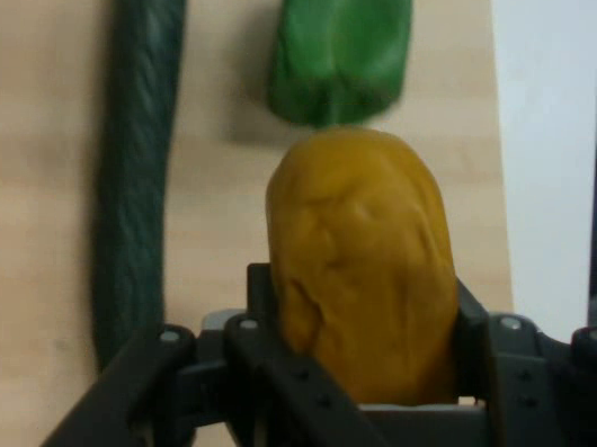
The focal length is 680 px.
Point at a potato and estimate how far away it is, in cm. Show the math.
Pixel: (364, 261)
Edge pixels: (273, 277), (452, 259)
Size in pixels = √((452 - 273)² + (277 - 259)²) = 180 px
Real size ≈ 3.7 cm
Distance = focal length · real size / size in pixels = 680 · 3.7 / 180 = 14.0 cm
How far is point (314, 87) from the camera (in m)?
0.312
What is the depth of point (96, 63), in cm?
35.5
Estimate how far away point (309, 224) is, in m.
0.139
